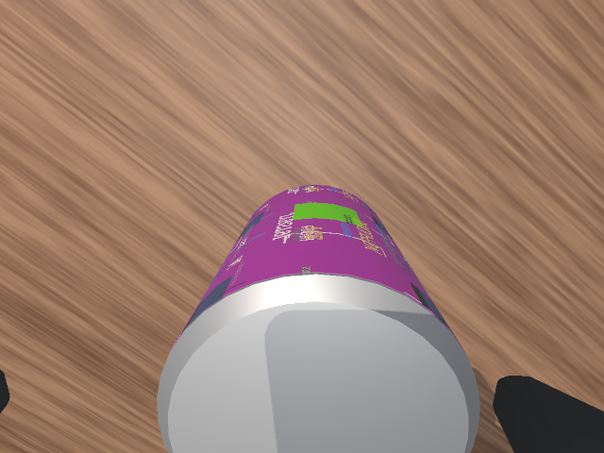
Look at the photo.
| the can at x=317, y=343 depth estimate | 7.6 centimetres |
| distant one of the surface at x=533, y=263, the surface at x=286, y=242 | The surface at x=533, y=263 |
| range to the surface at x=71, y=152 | 17.7 centimetres |
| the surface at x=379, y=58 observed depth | 16.2 centimetres |
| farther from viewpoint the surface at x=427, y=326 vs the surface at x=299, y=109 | The surface at x=299, y=109 |
